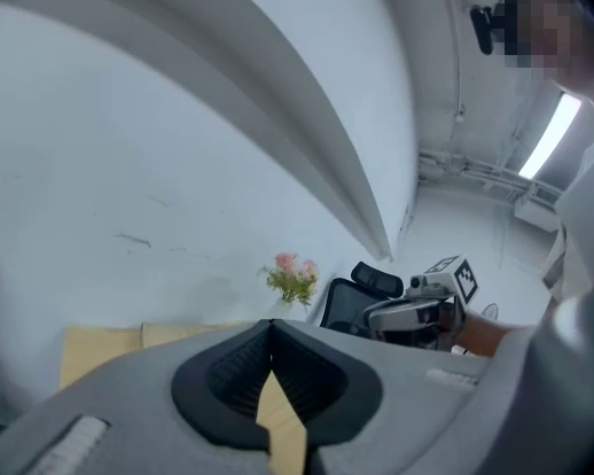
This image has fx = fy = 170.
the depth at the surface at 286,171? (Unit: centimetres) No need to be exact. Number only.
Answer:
59
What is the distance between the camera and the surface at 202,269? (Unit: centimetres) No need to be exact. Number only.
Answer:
44
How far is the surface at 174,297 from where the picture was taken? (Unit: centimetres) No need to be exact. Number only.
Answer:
39
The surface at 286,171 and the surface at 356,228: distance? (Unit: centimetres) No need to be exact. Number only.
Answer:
90
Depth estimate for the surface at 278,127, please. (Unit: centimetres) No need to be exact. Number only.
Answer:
50
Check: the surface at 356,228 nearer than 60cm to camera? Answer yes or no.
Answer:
no
